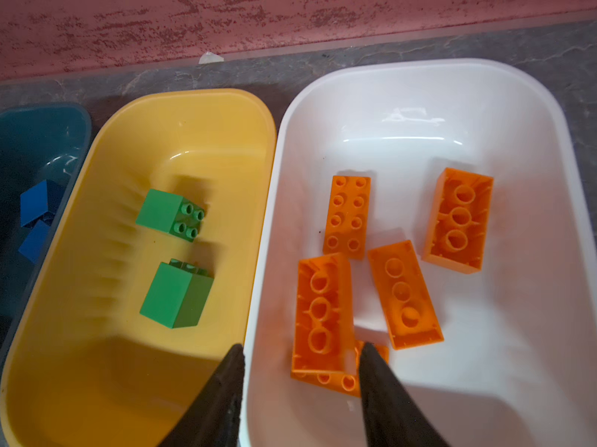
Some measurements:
If the small green lego near <181, 284> and the orange brick near <412, 325> were both pushed leftward across the camera's view, which of the orange brick near <412, 325> or the small green lego near <181, 284> would be in the lead? Answer: the small green lego
If the column index for the orange brick near <412, 325> were accidentally copied from the small green lego near <181, 284>, would it be too large or too small, with columns numbered left to right? Answer: too small
